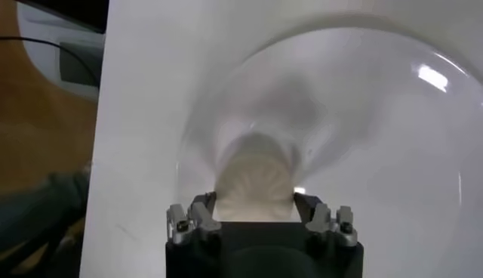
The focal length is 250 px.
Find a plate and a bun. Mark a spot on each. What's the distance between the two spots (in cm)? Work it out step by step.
Plate: pixel (376, 113), depth ≈ 23.7 cm
Bun: pixel (256, 181), depth ≈ 23.5 cm
Difference across the image ≈ 13.3 cm
Depth difference = 23.7 - 23.5 = 0.2 cm
Straight-line distance = sqrt(difference across the image^2 + depth difference^2) = sqrt(13.3^2 + 0.2^2) = 13.3 cm
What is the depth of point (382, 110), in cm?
23.6
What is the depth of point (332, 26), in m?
0.24
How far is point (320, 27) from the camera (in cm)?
24.0
